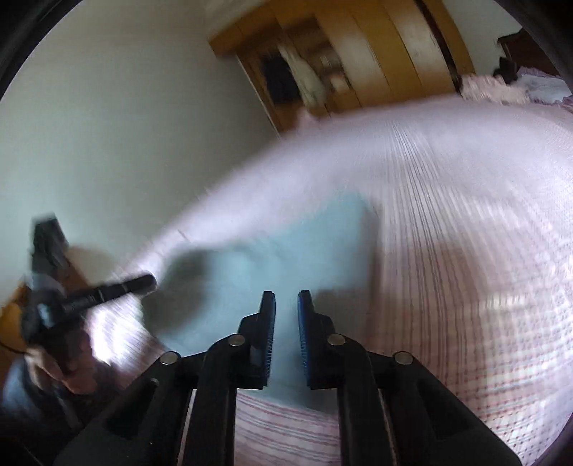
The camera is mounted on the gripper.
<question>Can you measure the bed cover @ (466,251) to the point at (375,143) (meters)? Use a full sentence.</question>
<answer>The segment joining the bed cover @ (466,251) and the point at (375,143) has a length of 0.373 m.</answer>
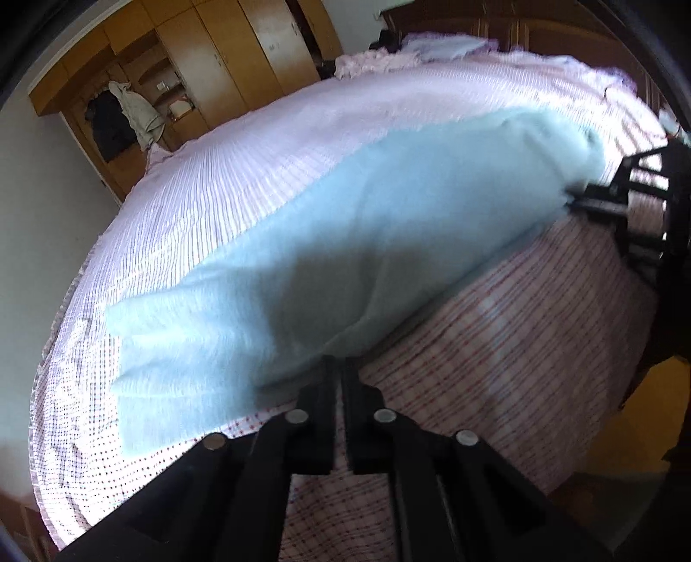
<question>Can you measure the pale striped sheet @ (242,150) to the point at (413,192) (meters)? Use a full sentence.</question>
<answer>The segment joining the pale striped sheet @ (242,150) and the point at (413,192) has a length of 0.443 m.</answer>
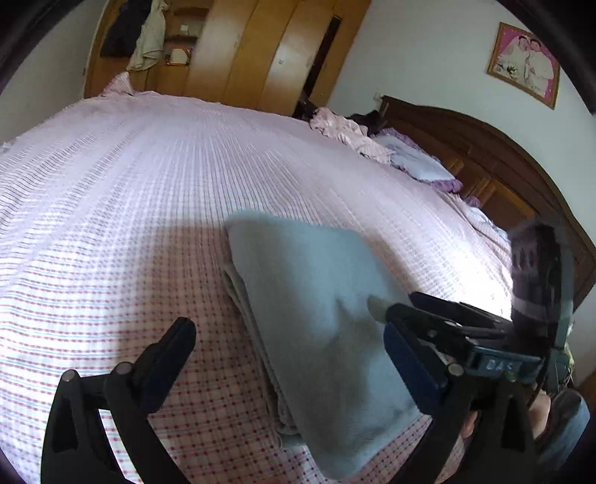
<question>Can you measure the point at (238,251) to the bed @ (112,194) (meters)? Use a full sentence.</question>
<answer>The segment joining the point at (238,251) and the bed @ (112,194) has a length of 0.178 m.</answer>
